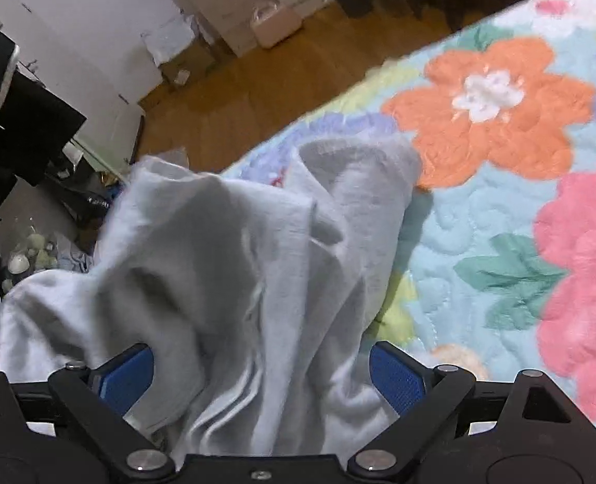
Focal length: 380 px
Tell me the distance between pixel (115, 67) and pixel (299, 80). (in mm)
1752 mm
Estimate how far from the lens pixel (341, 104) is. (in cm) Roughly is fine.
35 cm
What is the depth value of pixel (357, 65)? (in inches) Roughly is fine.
69 in
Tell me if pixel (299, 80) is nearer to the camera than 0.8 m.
No
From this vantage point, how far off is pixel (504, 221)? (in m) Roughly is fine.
0.20 m
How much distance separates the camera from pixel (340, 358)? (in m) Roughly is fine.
0.16 m
